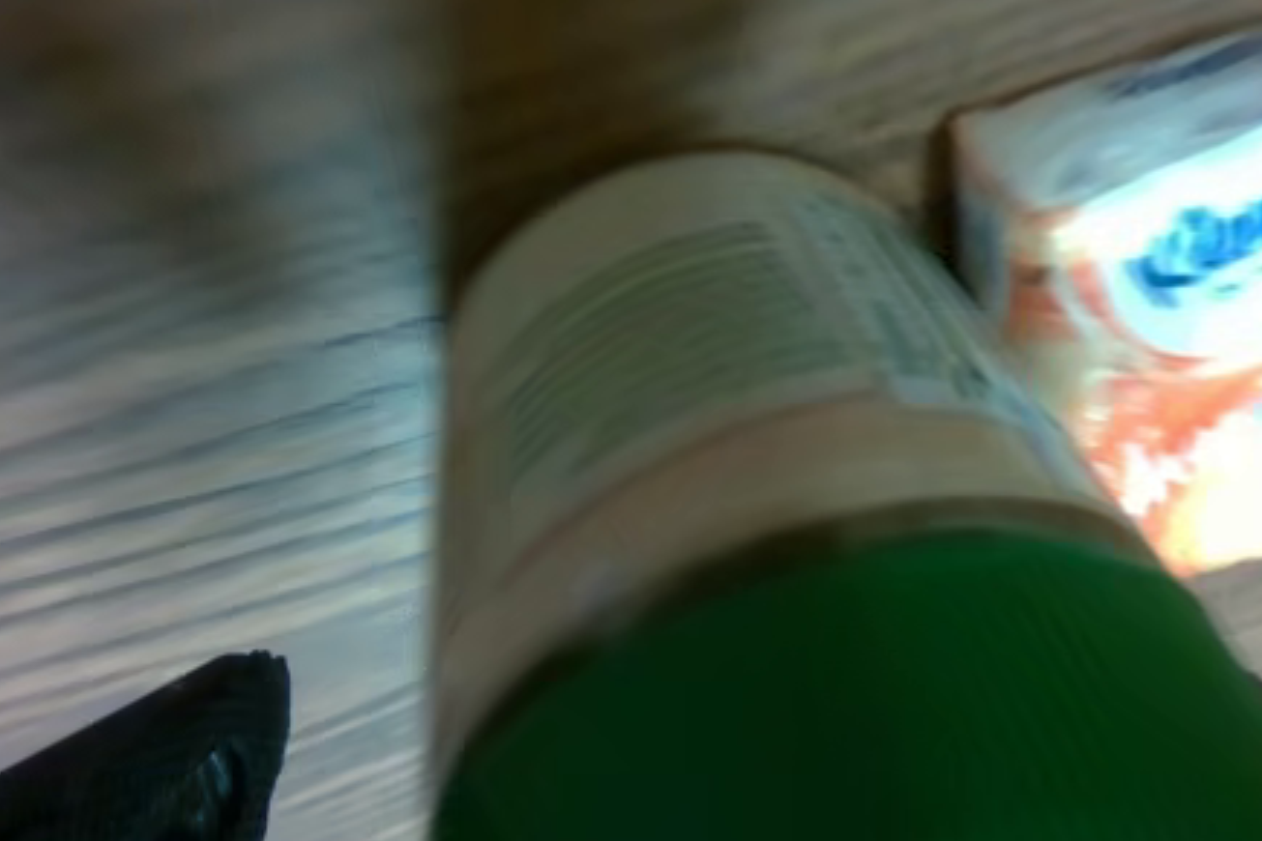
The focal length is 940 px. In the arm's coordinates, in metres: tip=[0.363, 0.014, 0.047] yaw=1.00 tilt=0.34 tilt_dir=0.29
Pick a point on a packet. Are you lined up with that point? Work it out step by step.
Packet: pixel (1211, 192)
Going straight down, the gripper lands at: (648, 413)
Gap right in the image: about 0.059 m
Gap up in the image: about 0.039 m
Image right, in the arm's axes = (cos(yaw), sin(yaw)) = (cos(1.00), sin(1.00)) = (0.540, 0.841)
Image up, in the arm's axes = (-sin(yaw), cos(yaw)) = (-0.841, 0.540)
Move = gap right * image right + gap up * image up = 0.059 * (0.540, 0.841) + 0.039 * (-0.841, 0.540) = (-0.001, 0.071) m
New position = tip + move = (0.363, 0.014) + (-0.001, 0.071) = (0.362, 0.085) m
Distance to move = sqrt((-0.001)^2 + 0.071^2) = 0.071 m
Lined up (within 0.02 m)? 0.071 >= 0.02, so no
